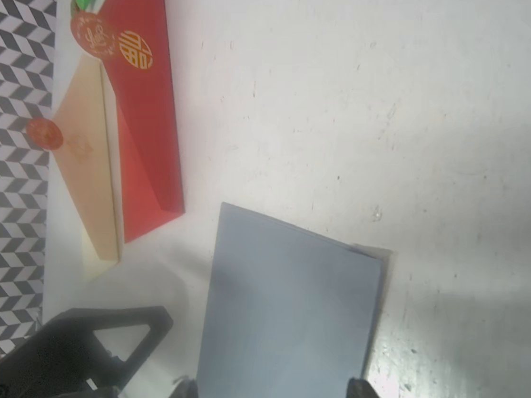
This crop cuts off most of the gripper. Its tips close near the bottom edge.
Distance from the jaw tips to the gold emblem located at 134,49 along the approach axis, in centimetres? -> That'd be 17.7 centimetres.
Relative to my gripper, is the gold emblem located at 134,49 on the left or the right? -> Pretty sure it's left.
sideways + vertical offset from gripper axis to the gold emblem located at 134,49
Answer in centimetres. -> It's 8.4 centimetres to the left and 8.4 centimetres up in the gripper's frame.
